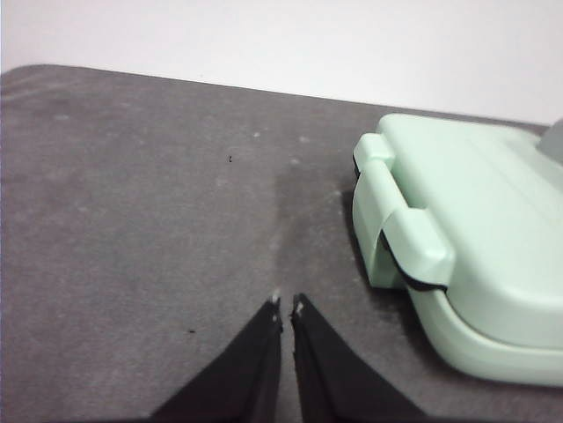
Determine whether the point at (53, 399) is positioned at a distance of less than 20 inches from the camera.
Yes.
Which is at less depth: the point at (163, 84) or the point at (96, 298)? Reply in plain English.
That would be the point at (96, 298).
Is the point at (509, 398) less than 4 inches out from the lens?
No.
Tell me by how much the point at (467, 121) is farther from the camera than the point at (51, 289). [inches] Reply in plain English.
by 17.3 inches
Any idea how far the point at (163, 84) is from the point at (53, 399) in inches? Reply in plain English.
My estimate is 21.3 inches.
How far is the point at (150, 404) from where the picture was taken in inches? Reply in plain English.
8.4 inches, roughly.
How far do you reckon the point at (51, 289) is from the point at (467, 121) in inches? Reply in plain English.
Looks like 26.7 inches.
